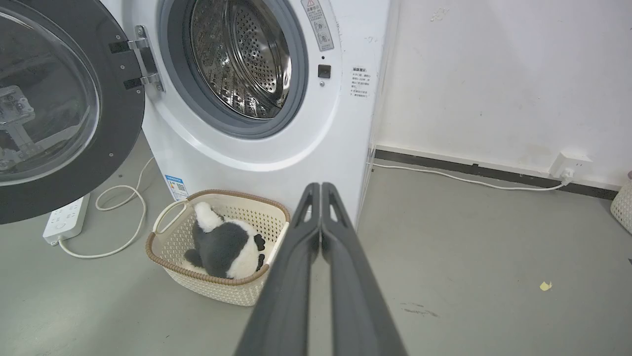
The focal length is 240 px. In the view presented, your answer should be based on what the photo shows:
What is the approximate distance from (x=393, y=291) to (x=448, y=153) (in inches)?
24.54

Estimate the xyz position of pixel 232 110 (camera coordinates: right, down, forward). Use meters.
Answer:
(-0.207, -0.164, 0.613)

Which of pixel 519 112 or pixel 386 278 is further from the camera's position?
pixel 519 112

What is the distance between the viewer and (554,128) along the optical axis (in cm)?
79.6

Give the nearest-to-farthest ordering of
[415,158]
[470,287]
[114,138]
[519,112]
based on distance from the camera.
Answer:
[114,138]
[470,287]
[519,112]
[415,158]

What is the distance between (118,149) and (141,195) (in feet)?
1.39

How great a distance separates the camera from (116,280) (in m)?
0.62

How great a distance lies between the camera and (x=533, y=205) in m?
0.83

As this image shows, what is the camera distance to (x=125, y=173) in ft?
3.29

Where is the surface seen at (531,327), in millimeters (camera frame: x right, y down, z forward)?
(497, 349, 522)

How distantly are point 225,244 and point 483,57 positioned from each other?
3.083ft

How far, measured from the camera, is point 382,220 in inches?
31.30

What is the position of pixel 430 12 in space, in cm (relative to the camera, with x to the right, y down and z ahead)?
(36.0, -50.2, 73.6)

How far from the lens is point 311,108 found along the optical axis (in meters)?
0.48

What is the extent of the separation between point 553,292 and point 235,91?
3.139 ft

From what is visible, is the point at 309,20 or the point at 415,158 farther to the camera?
the point at 415,158

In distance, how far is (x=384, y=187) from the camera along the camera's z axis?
36.64 inches

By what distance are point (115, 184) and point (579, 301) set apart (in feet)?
5.04

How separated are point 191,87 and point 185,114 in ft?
0.23

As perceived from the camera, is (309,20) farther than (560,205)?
No

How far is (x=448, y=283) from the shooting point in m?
0.62

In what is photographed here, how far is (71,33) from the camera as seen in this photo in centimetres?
40.0

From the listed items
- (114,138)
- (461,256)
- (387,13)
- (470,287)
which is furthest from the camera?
(461,256)
